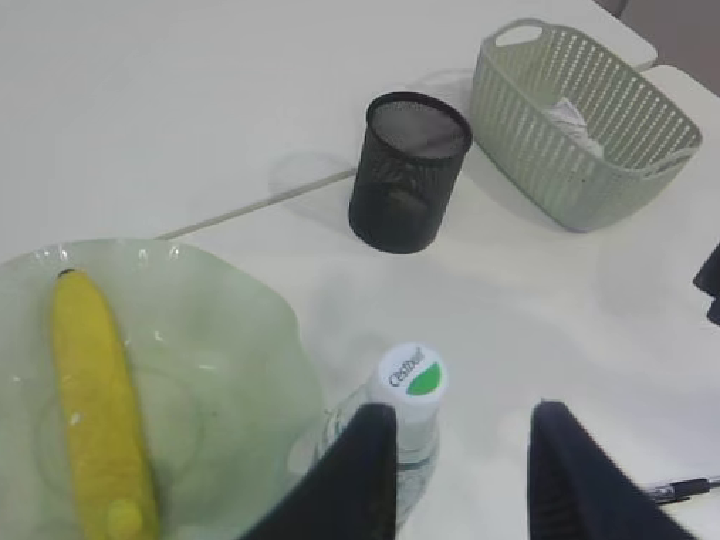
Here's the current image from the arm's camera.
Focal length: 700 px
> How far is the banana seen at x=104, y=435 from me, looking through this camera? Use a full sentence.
Seen from the camera, the banana seen at x=104, y=435 lies at a depth of 37.7 centimetres.
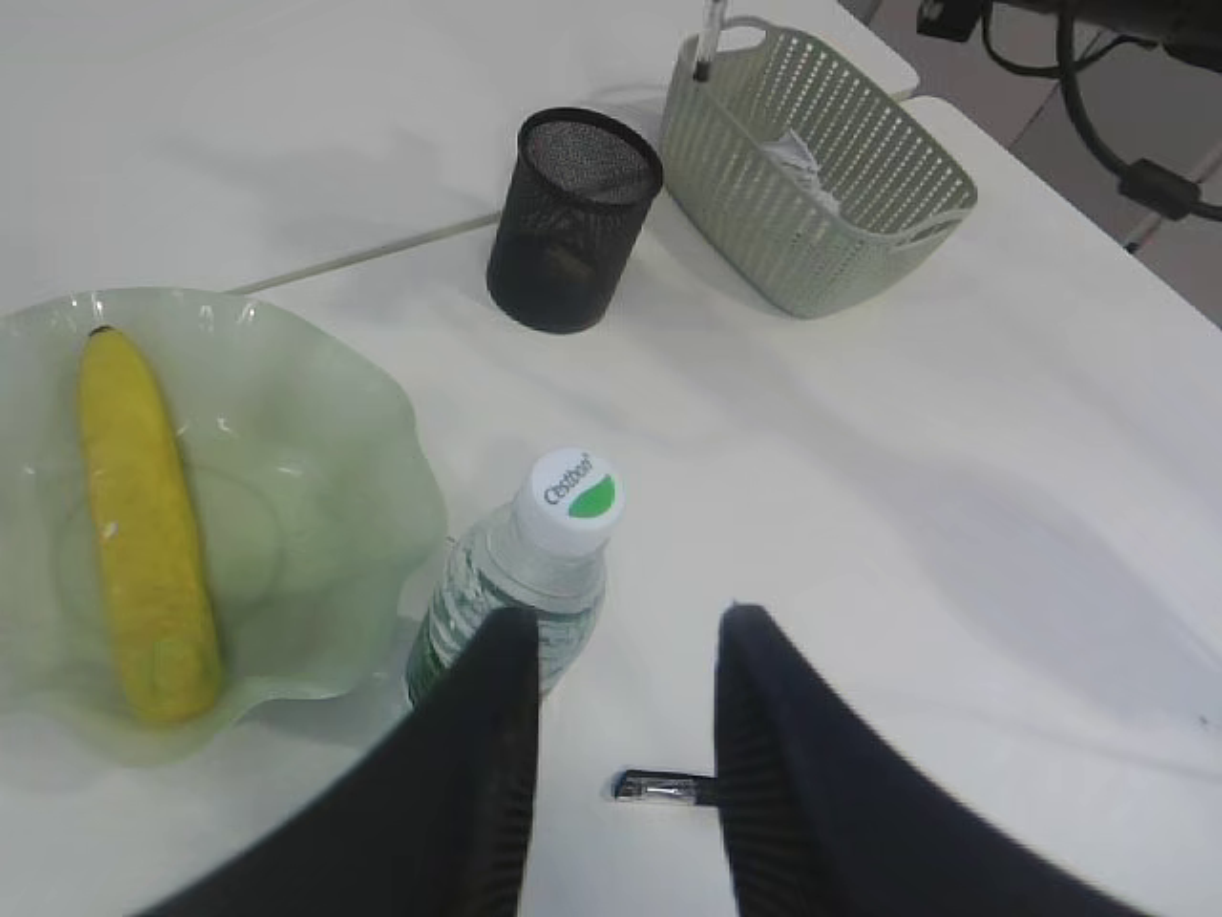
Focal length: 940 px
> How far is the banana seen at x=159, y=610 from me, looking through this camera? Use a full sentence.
Seen from the camera, the banana seen at x=159, y=610 lies at a depth of 36.4 centimetres.
